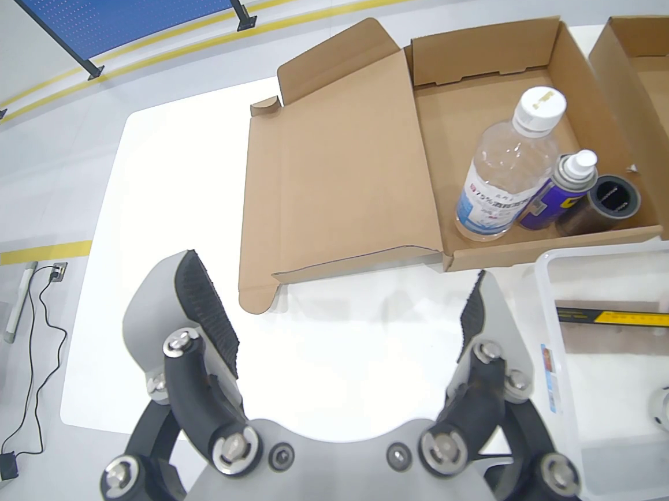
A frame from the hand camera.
### Tell me how wide the bottle located at (517, 152) is.
A) 62 millimetres
B) 133 millimetres
A

### Looking at this photo, what's the depth of the bottle located at (517, 152)?
A) 344 millimetres
B) 211 millimetres
B

### What depth would a depth sensor at the camera report for the small spray can?
A) 113 millimetres
B) 518 millimetres
C) 1107 millimetres
D) 242 millimetres
D

